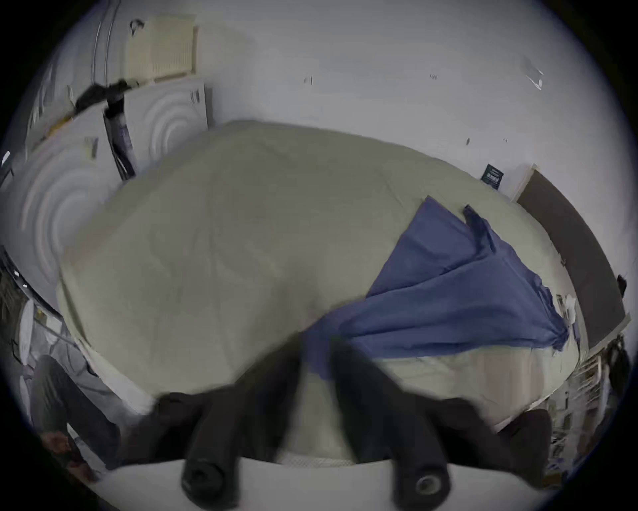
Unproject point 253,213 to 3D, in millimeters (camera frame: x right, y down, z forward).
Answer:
(-116, -75, 313)

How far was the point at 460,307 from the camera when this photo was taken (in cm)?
23.2

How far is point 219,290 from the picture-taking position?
0.711ft

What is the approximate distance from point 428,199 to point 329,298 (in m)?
0.373

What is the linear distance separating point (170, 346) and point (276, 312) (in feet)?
0.467

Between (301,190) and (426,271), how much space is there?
0.926ft

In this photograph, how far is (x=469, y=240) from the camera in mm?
340

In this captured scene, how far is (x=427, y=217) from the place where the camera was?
36.5cm

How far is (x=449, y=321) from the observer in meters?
0.219

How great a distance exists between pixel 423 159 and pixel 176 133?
1.228 m

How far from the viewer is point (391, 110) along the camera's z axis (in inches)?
30.03

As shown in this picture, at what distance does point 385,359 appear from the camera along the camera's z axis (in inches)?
7.36

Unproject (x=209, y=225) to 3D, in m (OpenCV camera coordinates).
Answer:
(-0.190, -0.054, 0.286)

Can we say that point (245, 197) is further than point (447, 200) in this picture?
No

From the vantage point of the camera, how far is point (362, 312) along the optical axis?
0.216 m

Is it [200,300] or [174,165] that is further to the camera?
[174,165]

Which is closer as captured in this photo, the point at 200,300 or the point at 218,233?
the point at 200,300

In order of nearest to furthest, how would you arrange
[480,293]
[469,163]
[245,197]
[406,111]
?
[480,293] → [245,197] → [406,111] → [469,163]

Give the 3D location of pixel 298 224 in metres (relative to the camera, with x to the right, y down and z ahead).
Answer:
(-0.035, -0.053, 0.307)

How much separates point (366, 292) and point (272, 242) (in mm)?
154

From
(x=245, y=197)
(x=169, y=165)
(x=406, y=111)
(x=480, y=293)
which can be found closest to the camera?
(x=480, y=293)

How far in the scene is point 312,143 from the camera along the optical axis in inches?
23.42

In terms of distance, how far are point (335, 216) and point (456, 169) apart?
98.6 cm
